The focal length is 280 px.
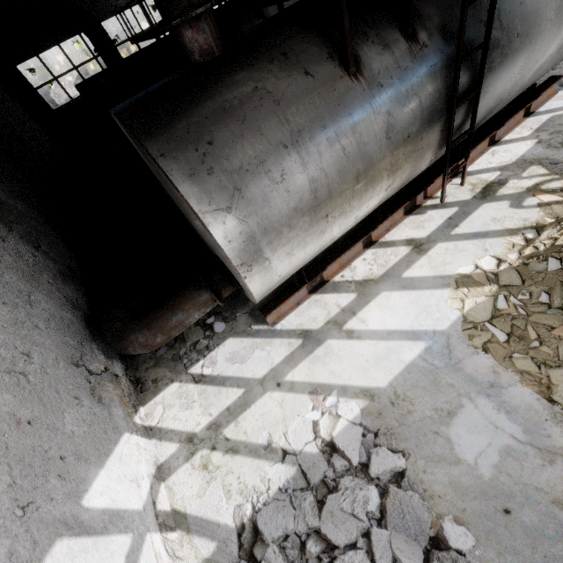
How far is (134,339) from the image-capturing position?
182 inches

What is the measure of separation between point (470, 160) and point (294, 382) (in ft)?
20.3

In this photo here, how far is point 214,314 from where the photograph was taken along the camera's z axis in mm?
5965

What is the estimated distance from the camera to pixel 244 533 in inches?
138

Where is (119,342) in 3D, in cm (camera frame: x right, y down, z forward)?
(-271, 102, 470)

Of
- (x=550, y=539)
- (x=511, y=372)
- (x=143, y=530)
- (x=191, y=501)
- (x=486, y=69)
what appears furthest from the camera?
(x=486, y=69)

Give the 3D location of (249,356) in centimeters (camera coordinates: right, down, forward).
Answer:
(-58, 135, 507)

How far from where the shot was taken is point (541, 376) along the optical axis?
3502 mm

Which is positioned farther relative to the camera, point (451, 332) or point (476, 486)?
point (451, 332)

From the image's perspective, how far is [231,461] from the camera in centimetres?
408

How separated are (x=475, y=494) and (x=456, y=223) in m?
4.35

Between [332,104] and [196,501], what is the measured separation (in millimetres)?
5584

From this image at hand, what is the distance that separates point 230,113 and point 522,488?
5221 mm

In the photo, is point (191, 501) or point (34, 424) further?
point (191, 501)

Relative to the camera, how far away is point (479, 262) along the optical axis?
4723 millimetres

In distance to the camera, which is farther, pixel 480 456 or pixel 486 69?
pixel 486 69

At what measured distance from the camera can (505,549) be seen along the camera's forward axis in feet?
9.08

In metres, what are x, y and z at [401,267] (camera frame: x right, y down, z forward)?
(2.21, -0.25, 5.19)

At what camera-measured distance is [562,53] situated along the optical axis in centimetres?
561

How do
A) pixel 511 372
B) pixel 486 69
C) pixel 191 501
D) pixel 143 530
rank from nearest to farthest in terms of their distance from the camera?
pixel 143 530
pixel 511 372
pixel 191 501
pixel 486 69

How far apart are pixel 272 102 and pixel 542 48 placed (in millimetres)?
5319

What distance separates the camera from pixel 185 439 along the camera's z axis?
451cm

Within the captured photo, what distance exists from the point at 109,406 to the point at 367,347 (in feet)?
13.5
